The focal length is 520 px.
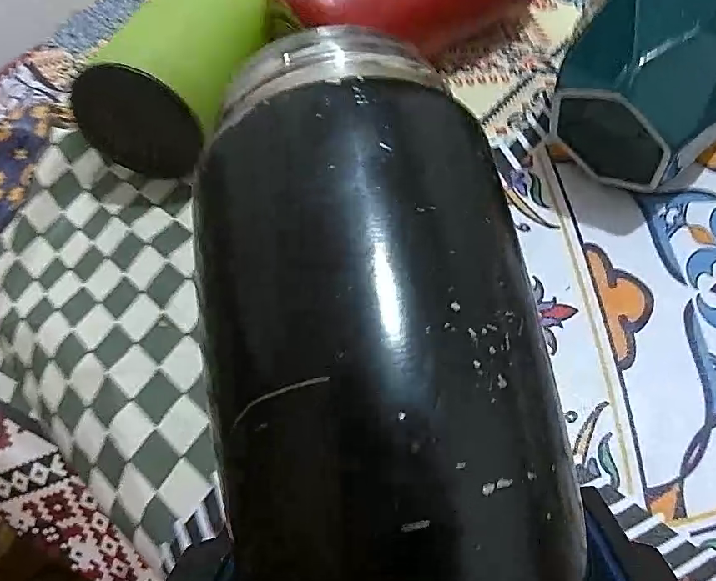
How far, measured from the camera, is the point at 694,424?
12.3cm

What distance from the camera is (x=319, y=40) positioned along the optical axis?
0.113 m

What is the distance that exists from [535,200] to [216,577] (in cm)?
14.7

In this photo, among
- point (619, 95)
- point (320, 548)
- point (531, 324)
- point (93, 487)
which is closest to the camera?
point (320, 548)

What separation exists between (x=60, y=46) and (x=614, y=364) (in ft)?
1.798

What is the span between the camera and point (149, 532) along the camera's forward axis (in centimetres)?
13.7

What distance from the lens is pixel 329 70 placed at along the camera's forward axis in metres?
0.102

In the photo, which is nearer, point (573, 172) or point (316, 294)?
point (316, 294)

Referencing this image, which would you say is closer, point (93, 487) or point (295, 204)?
point (295, 204)

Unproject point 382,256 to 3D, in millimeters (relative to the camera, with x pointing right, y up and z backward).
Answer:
(4, 5, -82)

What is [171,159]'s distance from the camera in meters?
0.191

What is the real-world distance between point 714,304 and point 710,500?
2.52 inches

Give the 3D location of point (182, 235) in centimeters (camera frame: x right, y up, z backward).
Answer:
(-6.6, 2.2, -18.6)

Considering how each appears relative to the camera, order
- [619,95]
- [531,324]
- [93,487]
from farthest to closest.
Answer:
1. [93,487]
2. [619,95]
3. [531,324]

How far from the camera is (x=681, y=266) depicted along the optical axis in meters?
0.147

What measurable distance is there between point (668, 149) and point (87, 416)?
0.673ft

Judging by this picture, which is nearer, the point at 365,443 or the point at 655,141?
the point at 365,443

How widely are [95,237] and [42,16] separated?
112.2 centimetres

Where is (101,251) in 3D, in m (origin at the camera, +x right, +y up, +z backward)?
(-0.104, 0.019, -0.192)

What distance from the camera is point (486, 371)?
0.078m

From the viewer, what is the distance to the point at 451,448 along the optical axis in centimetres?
7.1

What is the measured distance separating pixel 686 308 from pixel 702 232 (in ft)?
0.110

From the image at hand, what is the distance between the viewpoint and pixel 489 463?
0.071 m
